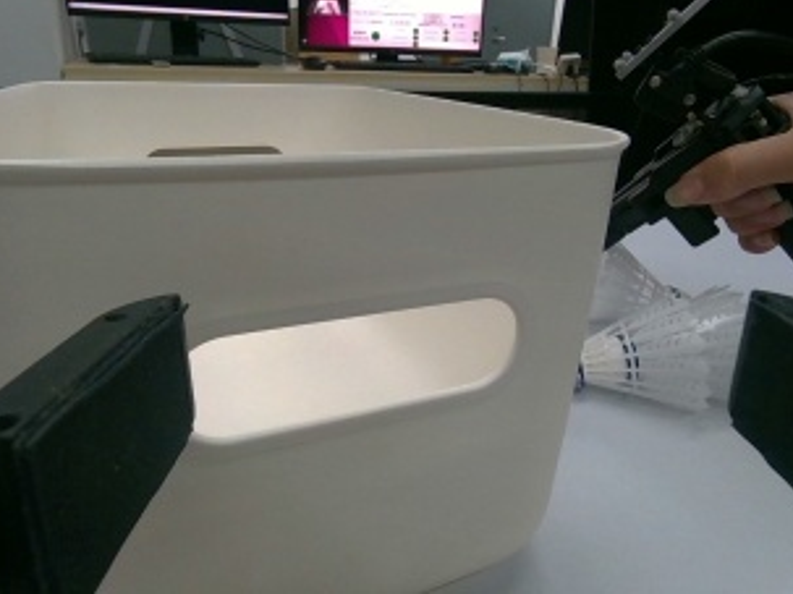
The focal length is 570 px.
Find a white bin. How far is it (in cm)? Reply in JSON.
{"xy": [375, 255], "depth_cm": 12.3}
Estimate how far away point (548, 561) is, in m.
0.201
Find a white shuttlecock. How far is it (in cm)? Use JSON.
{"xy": [660, 354], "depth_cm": 29.3}
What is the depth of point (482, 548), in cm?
18.3
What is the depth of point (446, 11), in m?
1.788
